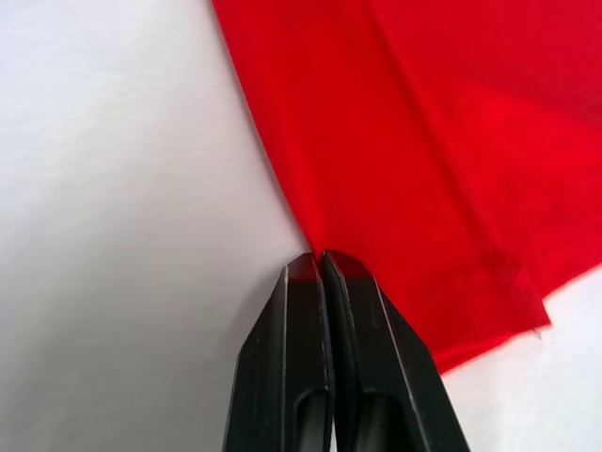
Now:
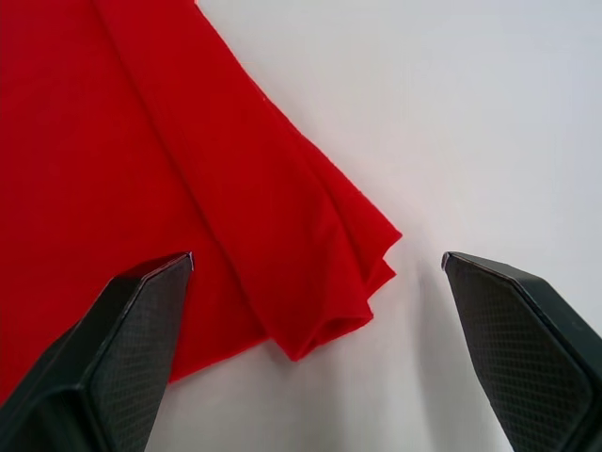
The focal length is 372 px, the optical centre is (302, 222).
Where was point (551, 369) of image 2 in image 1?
on the gripper
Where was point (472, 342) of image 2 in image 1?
on the gripper
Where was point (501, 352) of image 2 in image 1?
on the gripper
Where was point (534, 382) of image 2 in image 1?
on the gripper
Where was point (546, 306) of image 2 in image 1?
on the gripper
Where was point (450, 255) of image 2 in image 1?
on the gripper
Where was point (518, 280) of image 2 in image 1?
on the gripper
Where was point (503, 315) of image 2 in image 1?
on the gripper
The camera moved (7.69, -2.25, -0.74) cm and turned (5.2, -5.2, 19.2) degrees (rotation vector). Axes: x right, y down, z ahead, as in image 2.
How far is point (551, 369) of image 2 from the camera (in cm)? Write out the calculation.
In image 1: it moves with the camera, so can't triangulate
Depth by eye ≈ 6.1 cm
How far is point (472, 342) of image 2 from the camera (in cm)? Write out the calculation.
In image 1: it moves with the camera, so can't triangulate
Depth by eye ≈ 8.7 cm
